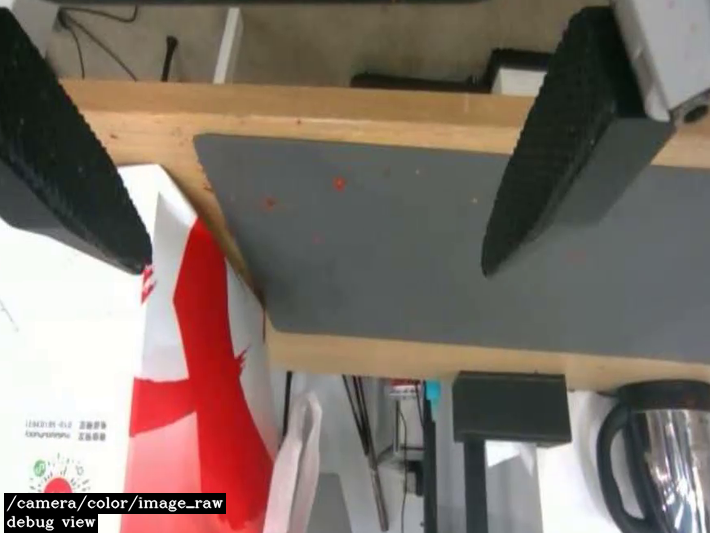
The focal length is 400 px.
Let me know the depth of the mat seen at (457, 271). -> 44.6 centimetres
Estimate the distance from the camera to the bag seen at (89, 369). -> 28.4 centimetres
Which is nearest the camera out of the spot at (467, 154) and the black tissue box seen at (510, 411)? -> the spot at (467, 154)
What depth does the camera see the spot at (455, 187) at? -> 32.6 centimetres
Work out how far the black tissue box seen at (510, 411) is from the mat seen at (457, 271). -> 42.9 centimetres
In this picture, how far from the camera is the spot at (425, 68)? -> 129.7 centimetres
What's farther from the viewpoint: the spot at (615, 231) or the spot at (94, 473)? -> the spot at (615, 231)
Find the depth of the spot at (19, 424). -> 27.7 centimetres
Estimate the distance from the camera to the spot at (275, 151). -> 29.7 centimetres
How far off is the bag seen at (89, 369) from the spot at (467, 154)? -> 29.7 centimetres
